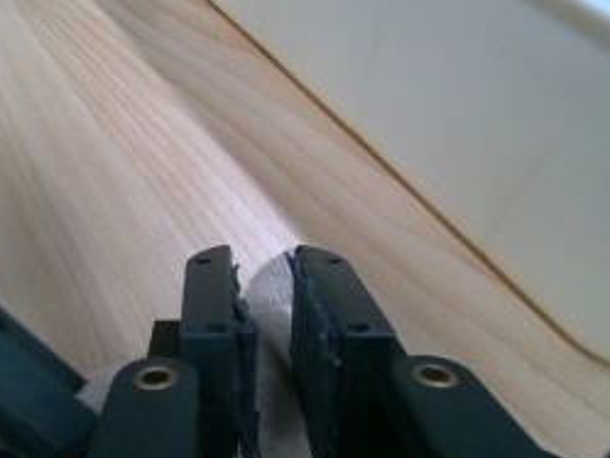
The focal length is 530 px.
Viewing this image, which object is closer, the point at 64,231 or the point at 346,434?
the point at 346,434

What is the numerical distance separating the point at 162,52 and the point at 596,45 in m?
0.154

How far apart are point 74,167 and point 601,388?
6.50 inches

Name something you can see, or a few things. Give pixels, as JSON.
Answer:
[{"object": "cloth", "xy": [265, 282]}]

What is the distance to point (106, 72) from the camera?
0.659 ft

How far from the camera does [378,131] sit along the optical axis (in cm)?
17.8

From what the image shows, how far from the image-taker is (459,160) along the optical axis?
15.5cm

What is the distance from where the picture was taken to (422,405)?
5.9 cm

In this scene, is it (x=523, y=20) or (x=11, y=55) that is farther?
(x=11, y=55)

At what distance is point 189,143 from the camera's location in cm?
18.3

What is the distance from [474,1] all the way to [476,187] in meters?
0.048

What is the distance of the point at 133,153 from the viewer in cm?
17.7

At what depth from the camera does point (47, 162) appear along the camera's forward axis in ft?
0.556

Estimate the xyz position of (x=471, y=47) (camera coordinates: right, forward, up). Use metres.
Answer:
(0.039, 0.136, 0.043)

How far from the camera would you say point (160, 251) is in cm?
15.4

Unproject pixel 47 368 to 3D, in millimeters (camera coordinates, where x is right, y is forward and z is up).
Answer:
(-45, 86, -24)

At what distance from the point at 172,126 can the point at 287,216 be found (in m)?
0.056

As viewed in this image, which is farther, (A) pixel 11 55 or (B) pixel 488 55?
(A) pixel 11 55
